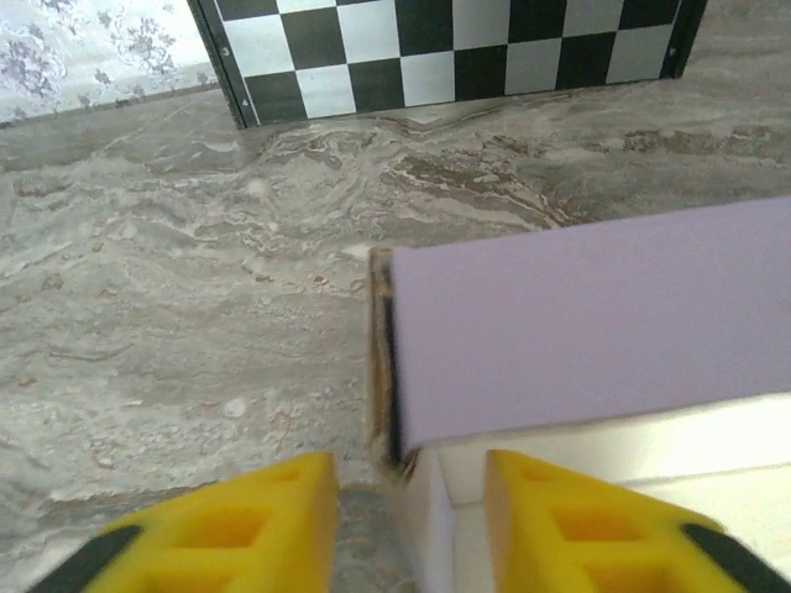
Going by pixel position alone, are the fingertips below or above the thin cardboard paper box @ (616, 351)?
below
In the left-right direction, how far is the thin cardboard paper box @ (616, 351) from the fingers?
3.3 centimeters to the right
